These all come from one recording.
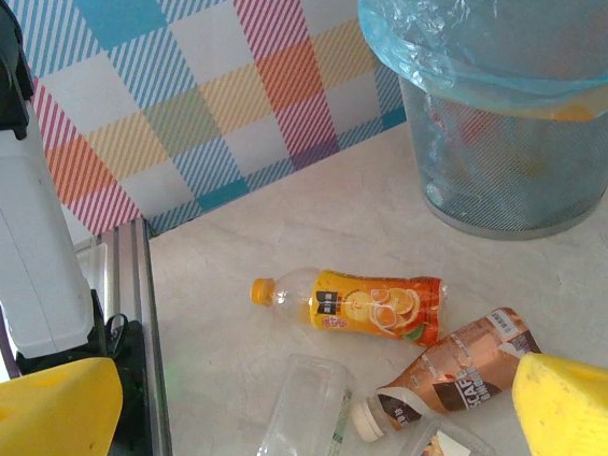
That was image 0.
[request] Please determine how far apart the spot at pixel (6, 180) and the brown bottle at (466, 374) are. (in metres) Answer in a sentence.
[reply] Going straight from the spot at pixel (6, 180) to the brown bottle at (466, 374) covers 0.360 meters.
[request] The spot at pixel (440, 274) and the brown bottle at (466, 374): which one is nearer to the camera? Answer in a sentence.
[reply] When the spot at pixel (440, 274) and the brown bottle at (466, 374) are compared by distance to the camera, the closer is the brown bottle at (466, 374).
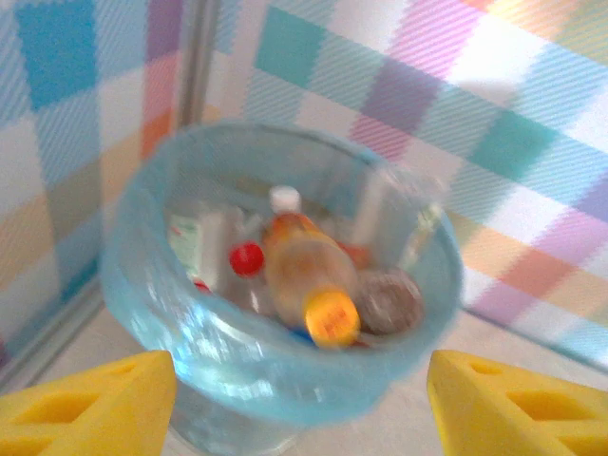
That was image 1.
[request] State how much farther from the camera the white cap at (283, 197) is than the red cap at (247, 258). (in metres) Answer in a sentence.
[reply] The offset in depth of the white cap at (283, 197) relative to the red cap at (247, 258) is 0.083 meters.
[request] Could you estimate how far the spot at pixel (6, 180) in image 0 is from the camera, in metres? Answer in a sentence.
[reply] The spot at pixel (6, 180) in image 0 has a depth from the camera of 0.272 meters.
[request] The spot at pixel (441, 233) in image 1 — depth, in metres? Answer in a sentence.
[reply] In camera coordinates, the spot at pixel (441, 233) in image 1 has a depth of 0.329 meters.
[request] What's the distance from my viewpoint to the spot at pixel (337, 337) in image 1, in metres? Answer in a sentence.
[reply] The image puts the spot at pixel (337, 337) in image 1 at a depth of 0.207 meters.
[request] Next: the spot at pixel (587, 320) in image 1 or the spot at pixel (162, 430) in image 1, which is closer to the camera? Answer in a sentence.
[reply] Of the two, the spot at pixel (587, 320) in image 1 and the spot at pixel (162, 430) in image 1, the one nearest the camera is the spot at pixel (162, 430) in image 1.
